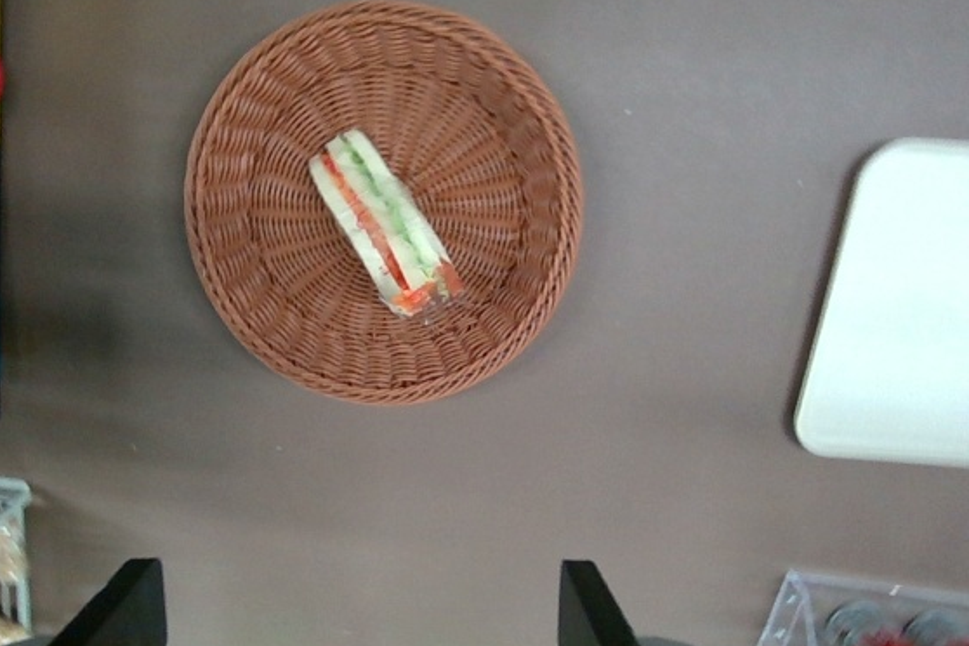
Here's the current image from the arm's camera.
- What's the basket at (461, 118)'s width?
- About 28.9cm.
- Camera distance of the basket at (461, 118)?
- About 50.9cm.
